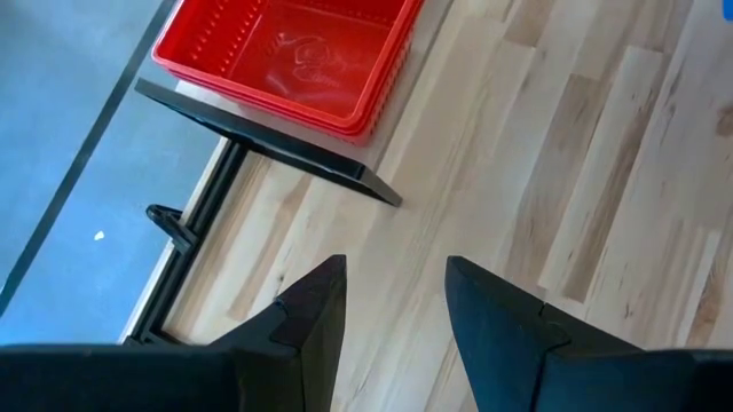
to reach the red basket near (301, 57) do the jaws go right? No
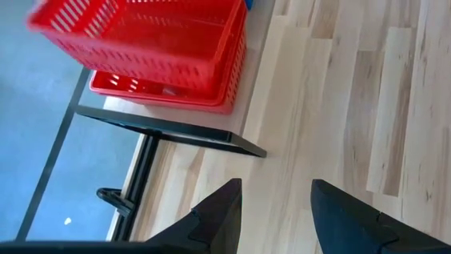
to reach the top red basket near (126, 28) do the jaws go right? No
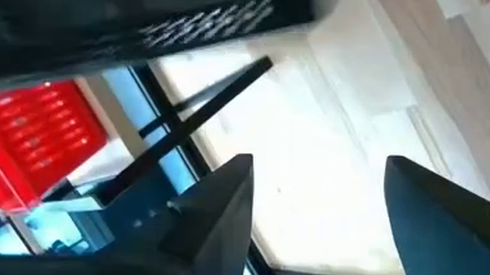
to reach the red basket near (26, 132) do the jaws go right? No
